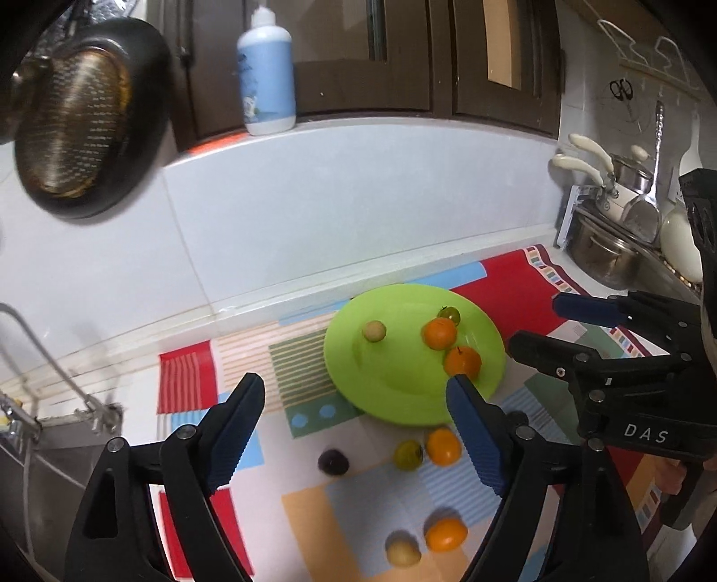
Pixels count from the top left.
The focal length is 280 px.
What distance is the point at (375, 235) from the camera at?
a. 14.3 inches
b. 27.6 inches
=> a
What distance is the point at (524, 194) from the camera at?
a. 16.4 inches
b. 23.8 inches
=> a
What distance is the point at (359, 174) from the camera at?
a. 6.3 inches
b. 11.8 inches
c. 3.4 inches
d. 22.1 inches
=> b
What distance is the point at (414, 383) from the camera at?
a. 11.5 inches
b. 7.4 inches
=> a
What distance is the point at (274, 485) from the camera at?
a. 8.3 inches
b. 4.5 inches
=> a
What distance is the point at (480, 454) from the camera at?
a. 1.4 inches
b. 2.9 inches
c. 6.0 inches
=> b
